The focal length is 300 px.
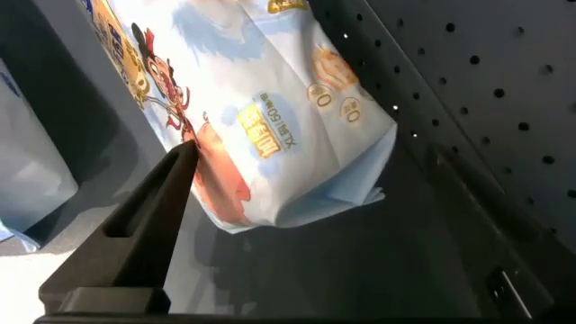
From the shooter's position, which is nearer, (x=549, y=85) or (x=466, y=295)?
(x=549, y=85)

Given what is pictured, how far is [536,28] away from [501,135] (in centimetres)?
6.6

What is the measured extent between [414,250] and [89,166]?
0.24 meters

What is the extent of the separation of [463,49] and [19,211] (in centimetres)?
26.3

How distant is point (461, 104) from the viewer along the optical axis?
0.21 metres

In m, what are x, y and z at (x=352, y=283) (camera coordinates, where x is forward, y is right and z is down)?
(0.214, 0.049, 0.088)

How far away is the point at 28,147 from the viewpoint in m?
0.12

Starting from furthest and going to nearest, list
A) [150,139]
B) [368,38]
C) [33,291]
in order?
[368,38] > [150,139] > [33,291]

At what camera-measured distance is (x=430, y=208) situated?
0.25 metres

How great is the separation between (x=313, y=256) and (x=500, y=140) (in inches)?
5.88

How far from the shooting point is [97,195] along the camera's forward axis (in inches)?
6.70

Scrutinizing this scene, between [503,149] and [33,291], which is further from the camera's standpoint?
[503,149]

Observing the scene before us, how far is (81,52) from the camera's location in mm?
192

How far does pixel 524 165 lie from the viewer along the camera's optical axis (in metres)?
0.20

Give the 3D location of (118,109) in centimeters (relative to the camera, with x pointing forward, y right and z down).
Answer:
(18.7, -10.4, -3.3)

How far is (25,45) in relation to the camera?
0.18m

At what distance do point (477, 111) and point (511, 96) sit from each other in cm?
2.2

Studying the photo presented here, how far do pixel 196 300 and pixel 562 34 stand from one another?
24.5cm

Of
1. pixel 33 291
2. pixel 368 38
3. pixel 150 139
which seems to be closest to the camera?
pixel 33 291

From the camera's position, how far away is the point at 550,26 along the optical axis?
0.515ft

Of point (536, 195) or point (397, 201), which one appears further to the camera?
point (397, 201)

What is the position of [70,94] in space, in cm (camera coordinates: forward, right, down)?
(18.3, -13.1, -4.1)

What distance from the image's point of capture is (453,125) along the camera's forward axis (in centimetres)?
22.0
